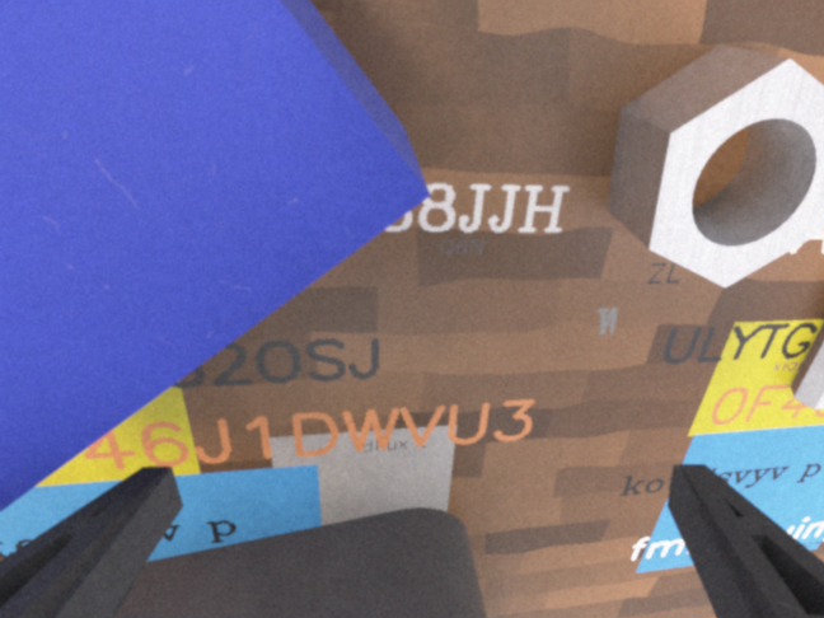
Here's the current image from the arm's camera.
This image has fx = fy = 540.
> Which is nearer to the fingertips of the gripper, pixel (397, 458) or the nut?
pixel (397, 458)
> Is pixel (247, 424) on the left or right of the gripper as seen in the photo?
left
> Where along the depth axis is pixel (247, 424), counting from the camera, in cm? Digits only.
11.2
